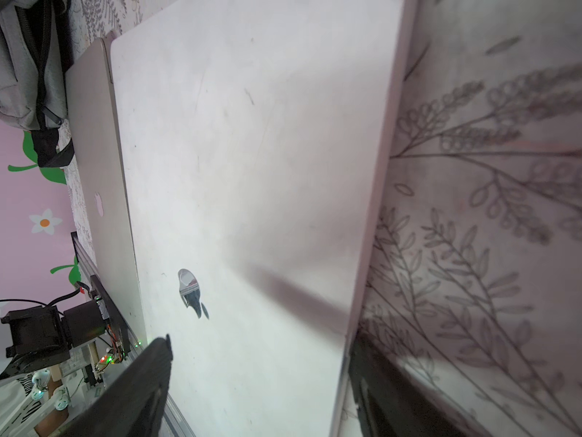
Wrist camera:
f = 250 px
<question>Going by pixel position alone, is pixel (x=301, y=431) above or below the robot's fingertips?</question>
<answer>below</answer>
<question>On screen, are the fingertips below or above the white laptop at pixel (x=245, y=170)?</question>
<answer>below</answer>
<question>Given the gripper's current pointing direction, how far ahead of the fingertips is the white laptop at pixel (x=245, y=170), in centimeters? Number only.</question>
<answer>4.1</answer>
